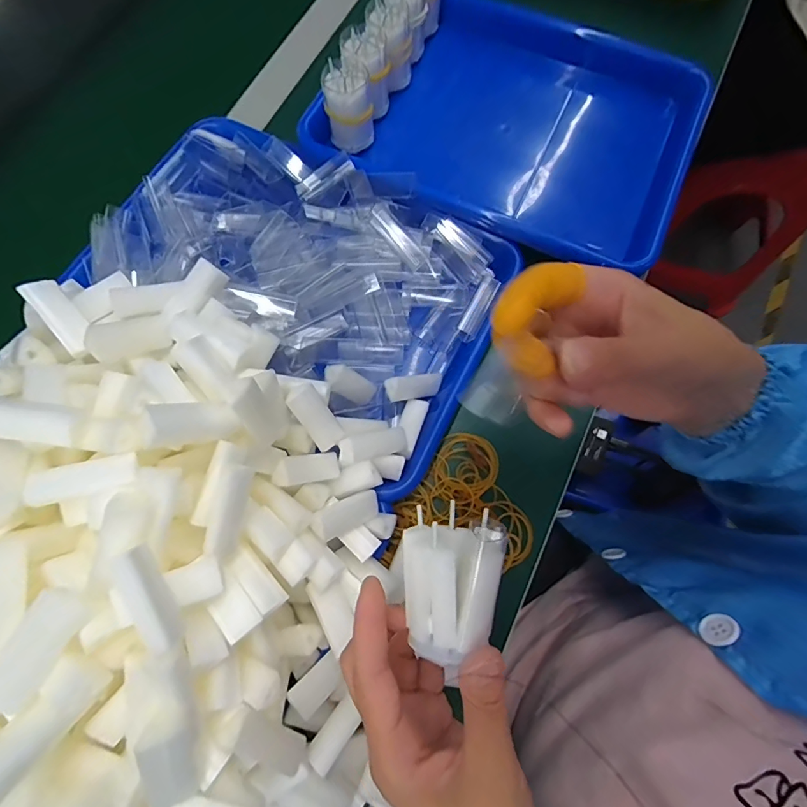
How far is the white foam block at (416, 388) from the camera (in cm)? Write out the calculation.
Edges: (385, 390), (441, 382)
Real size ≈ 4.5 cm
Size in the image = √((441 - 385)² + (390 - 382)²) = 57 px
Focal length ≈ 450 px
Depth = focal length × real size / size in the image = 450 × 4.5 / 57 = 35.5 cm
